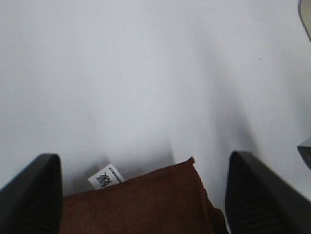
**Question:** Does the towel at column 130, row 230 lie closer than 10 centimetres to the tips of the claw?
**Answer:** No

